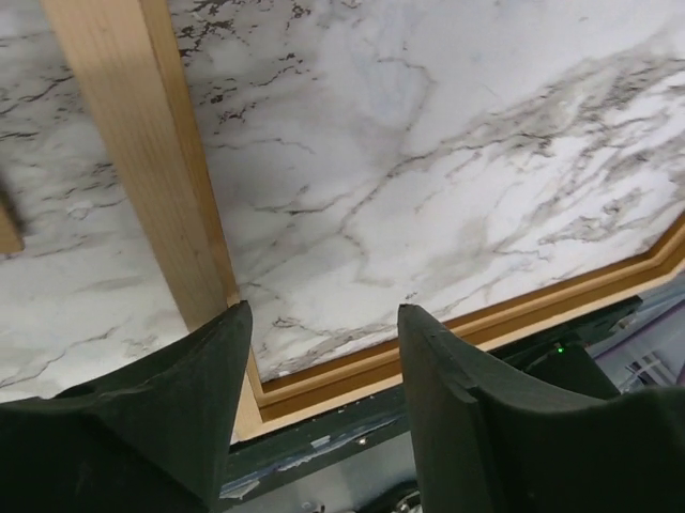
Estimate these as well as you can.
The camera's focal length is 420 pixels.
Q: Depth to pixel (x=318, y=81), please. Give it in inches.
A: It's 4.5 inches away.
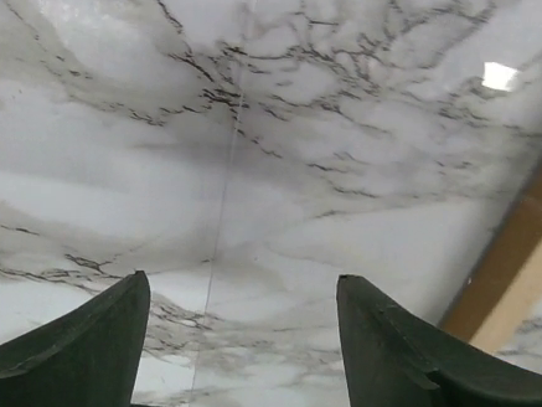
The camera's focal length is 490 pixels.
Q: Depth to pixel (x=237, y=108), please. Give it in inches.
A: It's 6.2 inches away.
